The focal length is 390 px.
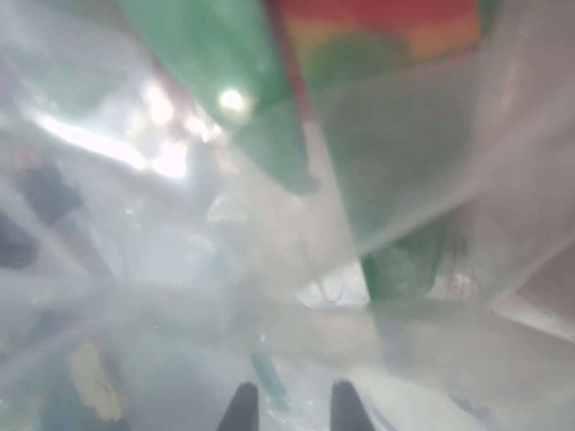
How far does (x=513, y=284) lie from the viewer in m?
0.115

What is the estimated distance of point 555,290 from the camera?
107 mm

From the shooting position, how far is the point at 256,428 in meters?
0.094

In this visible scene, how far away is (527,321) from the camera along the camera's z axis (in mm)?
117

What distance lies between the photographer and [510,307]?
0.119 meters
